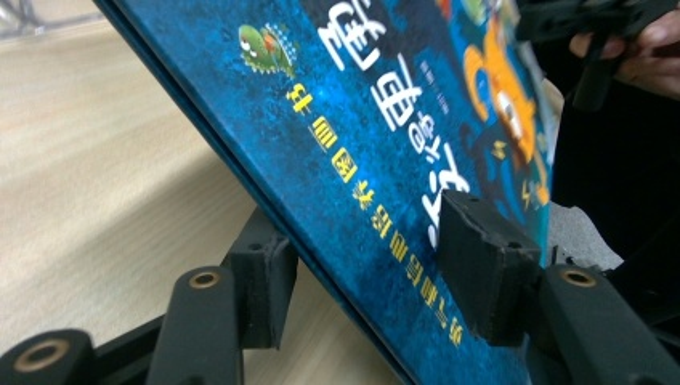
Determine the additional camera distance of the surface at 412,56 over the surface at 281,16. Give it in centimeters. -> 4.9
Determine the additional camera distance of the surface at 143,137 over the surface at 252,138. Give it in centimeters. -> 7.9
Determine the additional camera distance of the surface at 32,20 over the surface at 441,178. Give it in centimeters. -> 3.1
